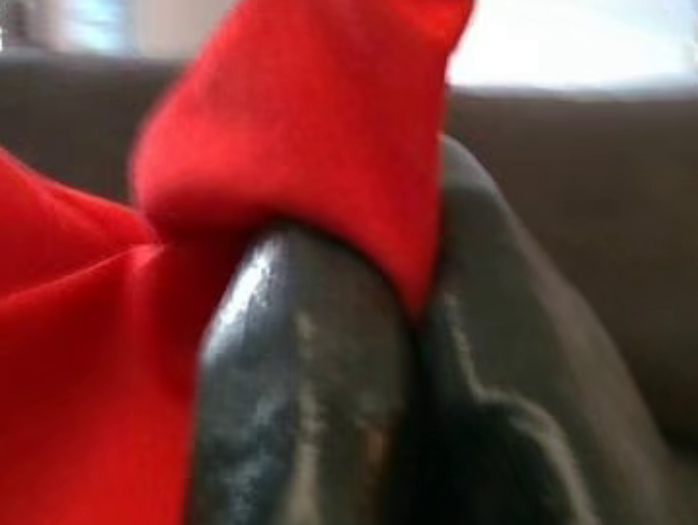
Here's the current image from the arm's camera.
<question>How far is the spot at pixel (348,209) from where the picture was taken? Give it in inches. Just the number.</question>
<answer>2.6</answer>
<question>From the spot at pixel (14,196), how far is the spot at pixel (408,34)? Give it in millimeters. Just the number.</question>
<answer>57</answer>
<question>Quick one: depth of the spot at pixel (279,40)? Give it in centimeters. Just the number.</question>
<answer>7.3</answer>
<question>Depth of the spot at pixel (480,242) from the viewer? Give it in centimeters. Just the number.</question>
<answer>6.5</answer>
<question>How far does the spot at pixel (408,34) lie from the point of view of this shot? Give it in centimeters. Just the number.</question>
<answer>7.0</answer>
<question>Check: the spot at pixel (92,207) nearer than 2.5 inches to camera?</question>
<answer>Nope.</answer>
